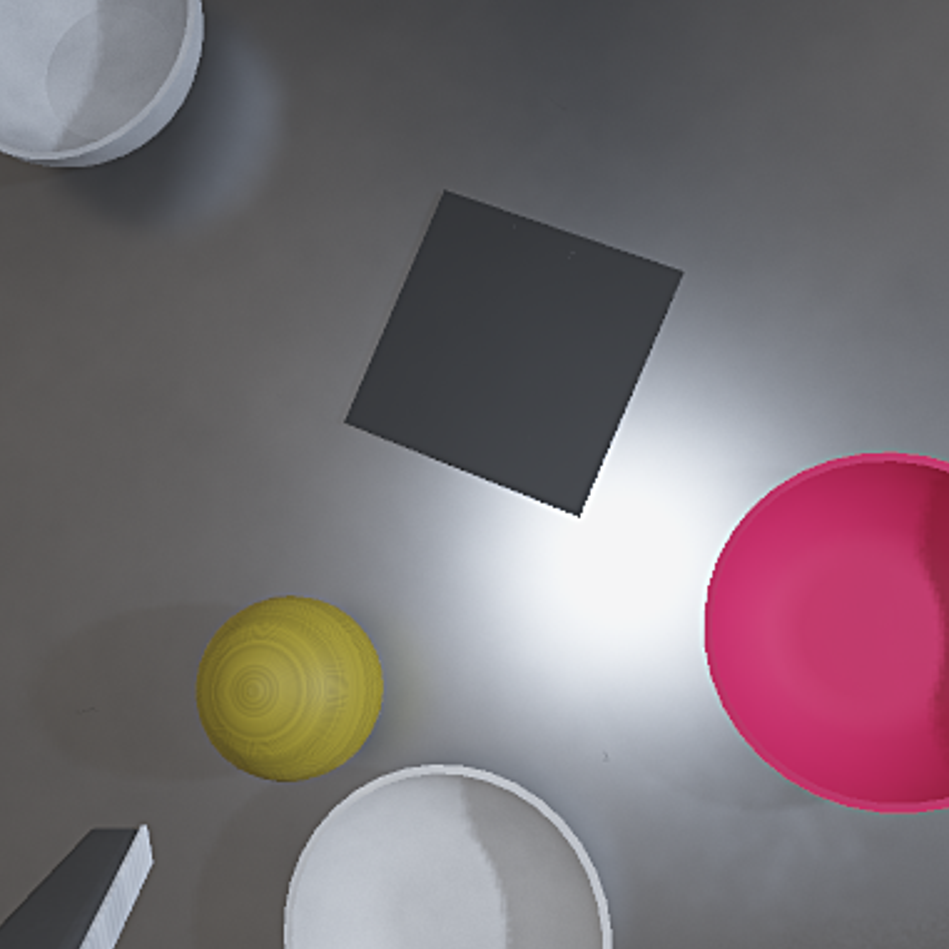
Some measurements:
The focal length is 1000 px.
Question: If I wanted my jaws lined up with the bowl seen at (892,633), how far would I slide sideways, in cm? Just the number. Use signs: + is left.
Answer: -13.2

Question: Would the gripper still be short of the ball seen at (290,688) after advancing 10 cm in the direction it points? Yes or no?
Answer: yes

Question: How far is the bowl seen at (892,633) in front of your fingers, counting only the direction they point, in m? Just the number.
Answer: 0.215

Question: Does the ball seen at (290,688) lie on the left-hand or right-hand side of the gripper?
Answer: left

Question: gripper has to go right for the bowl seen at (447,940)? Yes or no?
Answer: no

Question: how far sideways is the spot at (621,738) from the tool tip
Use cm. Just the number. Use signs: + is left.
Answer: -3.7

